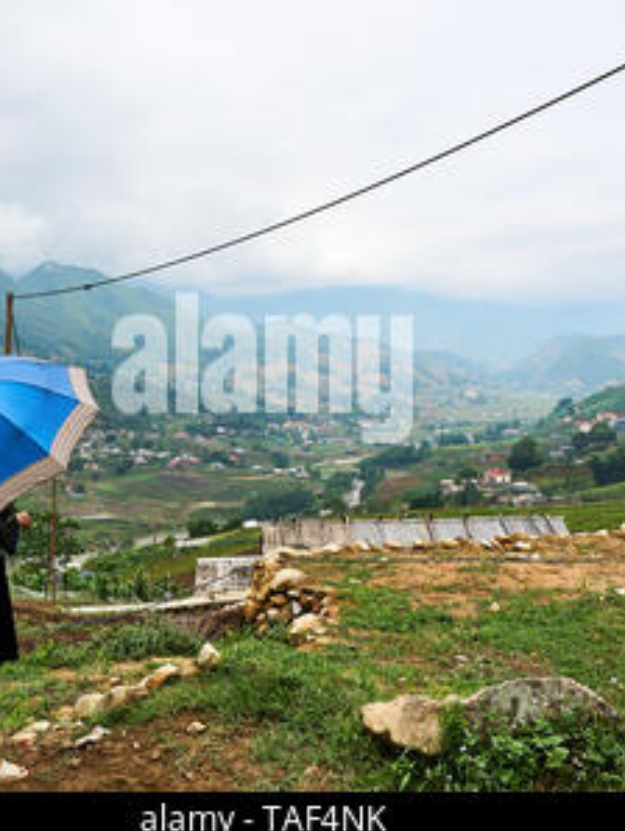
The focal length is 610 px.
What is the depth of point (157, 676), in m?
5.861
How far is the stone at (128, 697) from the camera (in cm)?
561.7
